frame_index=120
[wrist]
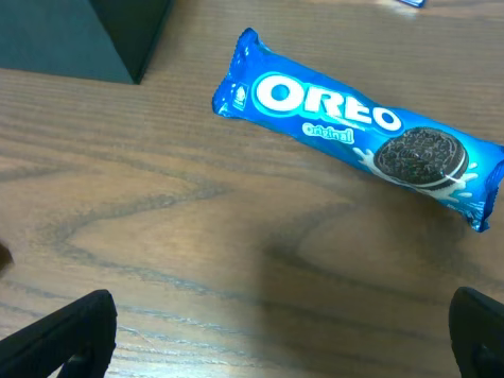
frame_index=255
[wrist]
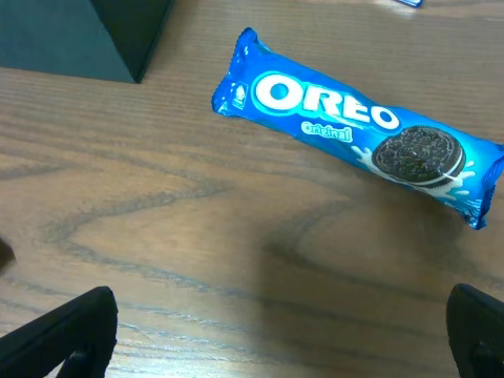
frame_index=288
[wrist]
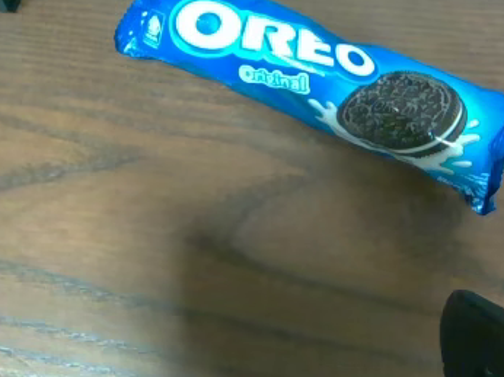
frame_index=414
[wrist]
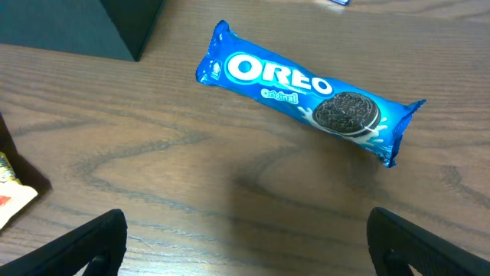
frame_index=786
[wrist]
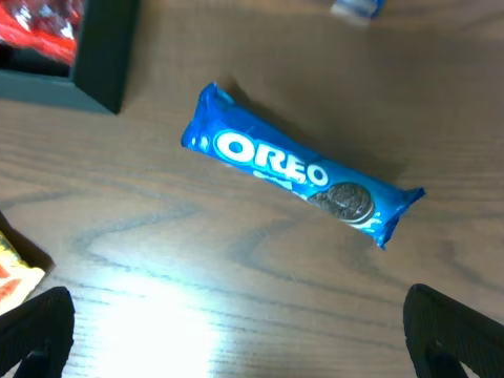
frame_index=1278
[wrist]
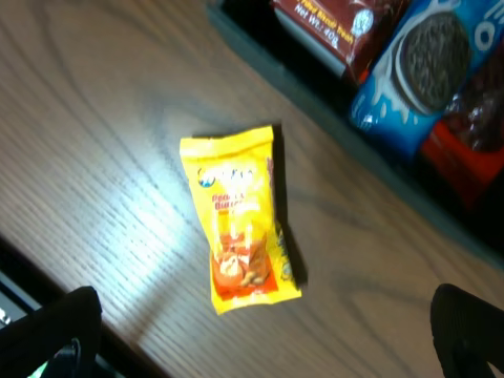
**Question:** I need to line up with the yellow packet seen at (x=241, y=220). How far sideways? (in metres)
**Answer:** left 0.014 meters

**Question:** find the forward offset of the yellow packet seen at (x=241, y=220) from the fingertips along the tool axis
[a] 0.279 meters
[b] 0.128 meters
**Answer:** [b]

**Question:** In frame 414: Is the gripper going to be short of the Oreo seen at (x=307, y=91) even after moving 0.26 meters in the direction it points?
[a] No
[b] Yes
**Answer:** [a]

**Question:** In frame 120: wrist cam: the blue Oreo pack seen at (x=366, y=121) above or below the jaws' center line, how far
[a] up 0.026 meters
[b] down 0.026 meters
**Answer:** [a]

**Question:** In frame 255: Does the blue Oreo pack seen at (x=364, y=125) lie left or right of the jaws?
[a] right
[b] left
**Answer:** [a]

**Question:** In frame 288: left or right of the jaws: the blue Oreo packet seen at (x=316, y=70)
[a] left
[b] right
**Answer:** [b]

